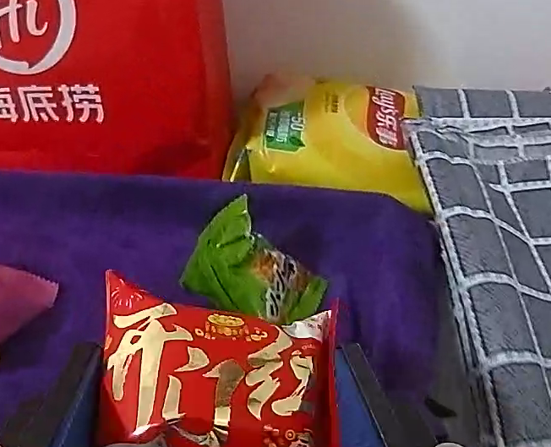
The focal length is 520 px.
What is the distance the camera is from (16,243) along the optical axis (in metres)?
0.324

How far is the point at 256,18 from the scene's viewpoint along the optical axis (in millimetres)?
377

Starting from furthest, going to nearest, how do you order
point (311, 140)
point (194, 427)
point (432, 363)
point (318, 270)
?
point (311, 140), point (318, 270), point (432, 363), point (194, 427)

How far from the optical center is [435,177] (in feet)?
0.926

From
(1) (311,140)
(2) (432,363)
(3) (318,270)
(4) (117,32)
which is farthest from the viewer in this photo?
(1) (311,140)

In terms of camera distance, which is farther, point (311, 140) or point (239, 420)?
point (311, 140)

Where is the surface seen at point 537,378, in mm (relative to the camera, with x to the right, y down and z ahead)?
(121, 69, 210)

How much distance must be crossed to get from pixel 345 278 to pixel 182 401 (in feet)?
0.700

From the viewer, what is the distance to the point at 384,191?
32.9 cm

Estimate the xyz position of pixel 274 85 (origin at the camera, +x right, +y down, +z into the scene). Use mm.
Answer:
(0, -101, 375)

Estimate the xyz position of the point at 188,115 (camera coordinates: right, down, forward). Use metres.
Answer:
(-0.050, -0.063, 0.295)

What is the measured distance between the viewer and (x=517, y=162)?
1.051 ft

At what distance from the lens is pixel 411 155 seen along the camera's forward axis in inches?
11.96

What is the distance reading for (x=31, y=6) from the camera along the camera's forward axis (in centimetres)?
24.8

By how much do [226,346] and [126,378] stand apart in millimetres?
21

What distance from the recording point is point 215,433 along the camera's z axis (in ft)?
0.310

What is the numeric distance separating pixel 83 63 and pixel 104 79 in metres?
0.015

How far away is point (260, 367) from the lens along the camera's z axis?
0.343 ft

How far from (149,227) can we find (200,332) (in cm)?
23.6

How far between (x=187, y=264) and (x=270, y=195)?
0.215ft

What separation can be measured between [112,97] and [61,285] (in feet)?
0.391

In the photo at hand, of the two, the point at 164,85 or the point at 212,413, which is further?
the point at 164,85

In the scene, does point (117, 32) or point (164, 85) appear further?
point (164, 85)
